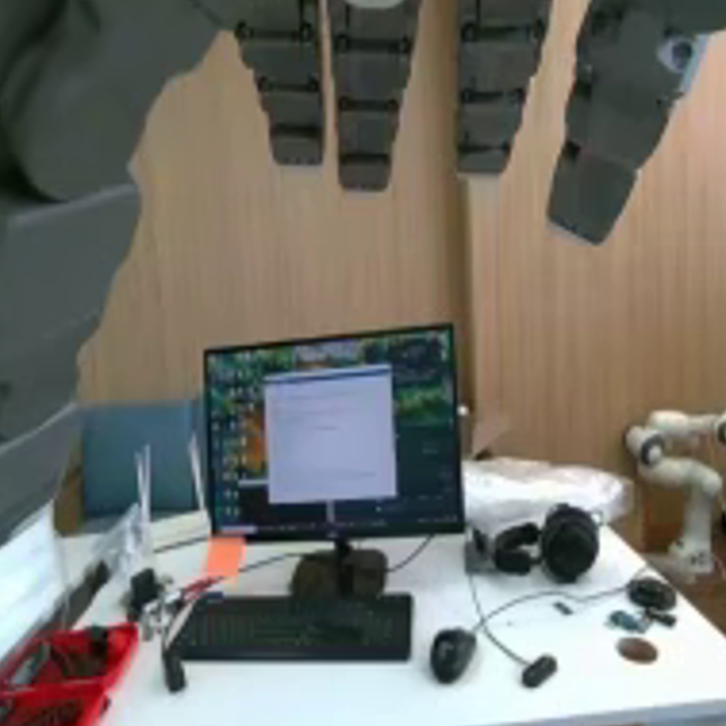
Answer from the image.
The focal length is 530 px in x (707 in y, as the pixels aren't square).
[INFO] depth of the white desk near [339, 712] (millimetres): 790
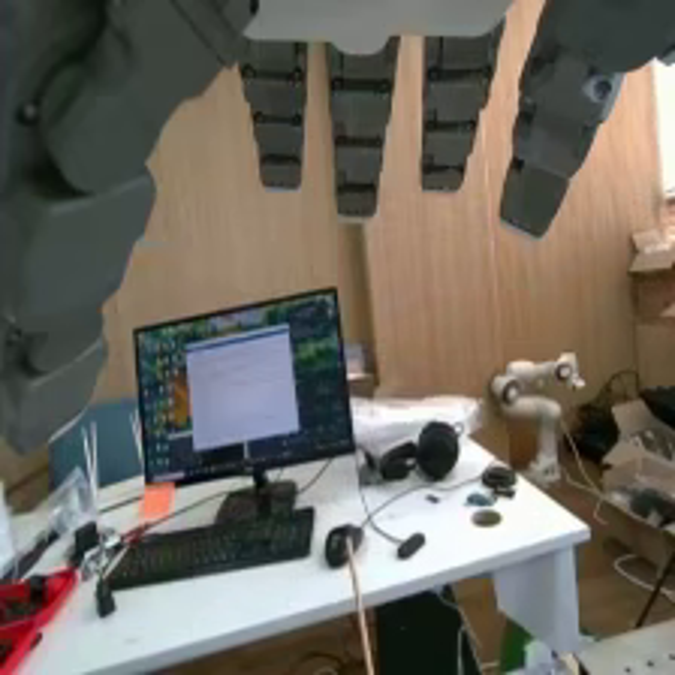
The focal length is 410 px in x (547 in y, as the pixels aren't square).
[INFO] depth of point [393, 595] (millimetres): 716
